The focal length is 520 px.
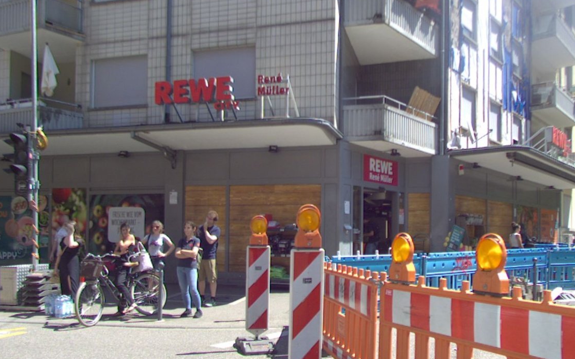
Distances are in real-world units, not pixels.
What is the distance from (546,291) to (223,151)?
420 inches

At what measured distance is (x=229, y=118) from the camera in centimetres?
1113

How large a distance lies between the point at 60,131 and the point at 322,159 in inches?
239

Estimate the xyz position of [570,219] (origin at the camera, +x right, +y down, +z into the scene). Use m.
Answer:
(13.57, 1.85, 24.54)

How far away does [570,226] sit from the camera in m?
24.5

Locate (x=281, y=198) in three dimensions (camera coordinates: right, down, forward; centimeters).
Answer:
(-15, 46, 1246)

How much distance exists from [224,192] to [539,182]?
1339 centimetres

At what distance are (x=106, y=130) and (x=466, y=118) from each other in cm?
987

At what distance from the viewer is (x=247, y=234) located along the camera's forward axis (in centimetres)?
1260

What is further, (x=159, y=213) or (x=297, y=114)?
(x=159, y=213)

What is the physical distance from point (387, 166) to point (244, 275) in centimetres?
455

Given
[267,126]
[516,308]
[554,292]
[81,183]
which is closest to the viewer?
[554,292]

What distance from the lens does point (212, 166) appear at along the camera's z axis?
13.1 metres

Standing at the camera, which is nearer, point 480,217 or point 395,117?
point 395,117

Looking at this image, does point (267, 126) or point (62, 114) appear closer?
point (267, 126)

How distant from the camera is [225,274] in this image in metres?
9.68

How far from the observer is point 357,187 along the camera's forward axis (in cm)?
1227

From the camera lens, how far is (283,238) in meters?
12.2

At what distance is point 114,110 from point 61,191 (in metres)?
2.75

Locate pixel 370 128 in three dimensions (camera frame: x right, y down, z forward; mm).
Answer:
(1961, -1168, 12304)

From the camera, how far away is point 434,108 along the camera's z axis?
45.6 feet

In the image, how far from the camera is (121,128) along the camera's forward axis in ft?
44.1

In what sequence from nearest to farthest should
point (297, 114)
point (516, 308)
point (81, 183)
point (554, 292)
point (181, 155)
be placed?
point (554, 292), point (516, 308), point (297, 114), point (181, 155), point (81, 183)
